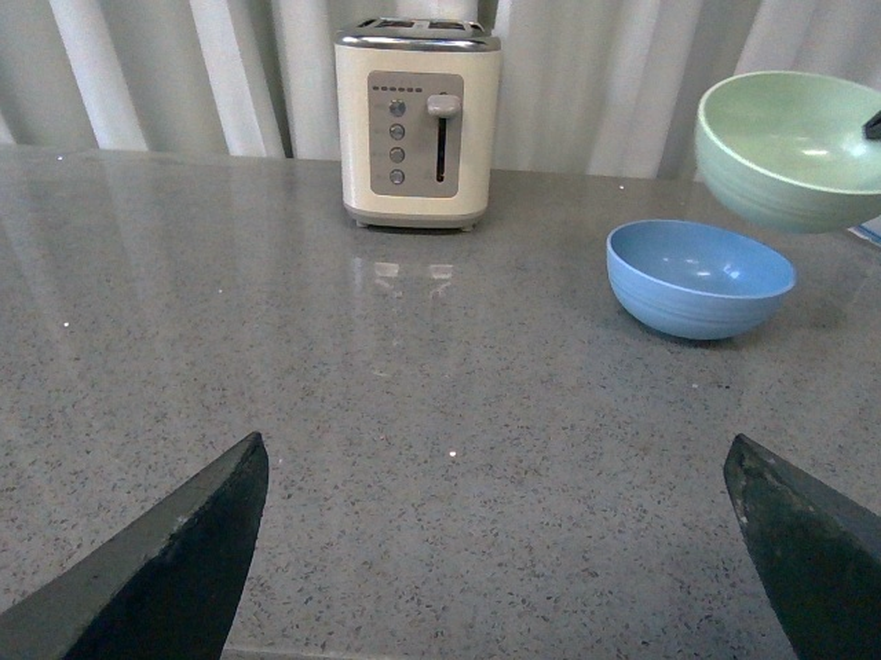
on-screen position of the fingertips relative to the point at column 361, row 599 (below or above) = Above.
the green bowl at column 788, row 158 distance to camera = 41 centimeters.
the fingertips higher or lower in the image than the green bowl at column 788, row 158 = Lower.
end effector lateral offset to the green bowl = 25 centimeters to the right.
